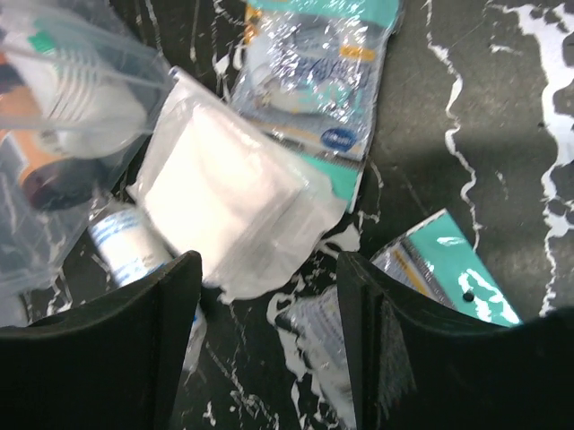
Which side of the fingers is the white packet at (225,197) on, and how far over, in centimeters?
My estimate is 2.2 centimeters left.
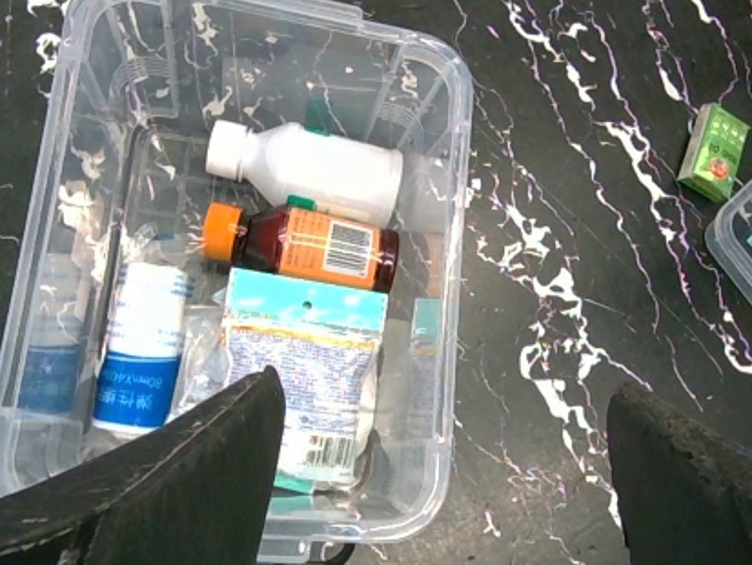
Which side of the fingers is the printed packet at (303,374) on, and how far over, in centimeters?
My estimate is 7.1 centimeters left.
